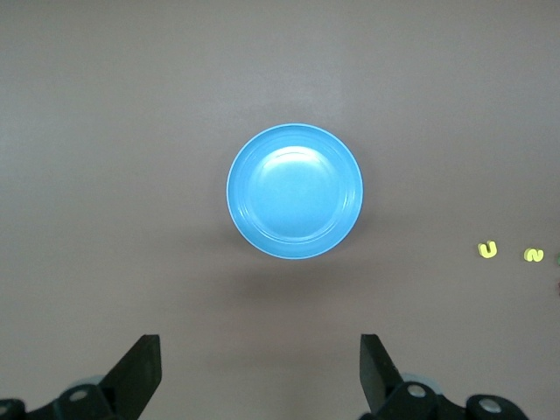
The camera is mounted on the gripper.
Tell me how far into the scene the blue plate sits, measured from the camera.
50.7 cm
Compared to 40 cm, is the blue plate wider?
No
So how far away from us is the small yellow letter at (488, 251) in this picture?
52.3 cm
